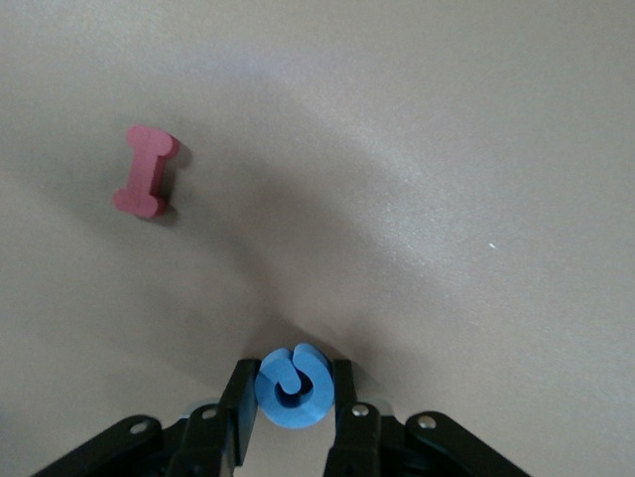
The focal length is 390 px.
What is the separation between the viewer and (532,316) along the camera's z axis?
14.9 cm

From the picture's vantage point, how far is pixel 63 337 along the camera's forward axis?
147mm

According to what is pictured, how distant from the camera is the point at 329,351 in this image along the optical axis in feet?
0.492

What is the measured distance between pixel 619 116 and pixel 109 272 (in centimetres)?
19.8

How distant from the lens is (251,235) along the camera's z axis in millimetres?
144

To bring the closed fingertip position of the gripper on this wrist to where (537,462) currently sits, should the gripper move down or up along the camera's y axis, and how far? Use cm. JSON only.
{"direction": "down", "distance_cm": 3.1}

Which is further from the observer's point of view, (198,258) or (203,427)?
(198,258)

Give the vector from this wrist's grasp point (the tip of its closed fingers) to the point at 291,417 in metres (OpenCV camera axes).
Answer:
(0.000, 0.007, -0.021)

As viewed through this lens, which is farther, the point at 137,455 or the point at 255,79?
the point at 255,79

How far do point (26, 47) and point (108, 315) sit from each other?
10.0cm

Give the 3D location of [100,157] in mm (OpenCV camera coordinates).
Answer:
(-80, -30, 139)

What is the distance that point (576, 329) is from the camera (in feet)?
0.490

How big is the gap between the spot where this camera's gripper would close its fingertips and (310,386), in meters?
0.018

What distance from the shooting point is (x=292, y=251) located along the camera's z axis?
14.5 centimetres

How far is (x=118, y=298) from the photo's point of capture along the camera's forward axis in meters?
0.146

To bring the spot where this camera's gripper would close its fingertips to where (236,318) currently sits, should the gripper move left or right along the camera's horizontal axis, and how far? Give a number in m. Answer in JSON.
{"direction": "left", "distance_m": 0.021}

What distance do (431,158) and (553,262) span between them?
0.062m

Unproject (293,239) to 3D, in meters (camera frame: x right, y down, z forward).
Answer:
(-0.010, 0.000, 0.145)

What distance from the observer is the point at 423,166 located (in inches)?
5.58

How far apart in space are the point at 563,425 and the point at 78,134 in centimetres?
21.8

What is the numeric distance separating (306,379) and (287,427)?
0.077 ft

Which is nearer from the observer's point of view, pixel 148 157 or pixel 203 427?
pixel 203 427

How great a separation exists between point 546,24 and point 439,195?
0.231ft

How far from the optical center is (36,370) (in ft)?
0.487

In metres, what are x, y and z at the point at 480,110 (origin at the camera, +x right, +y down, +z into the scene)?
(0.059, -0.047, 0.139)
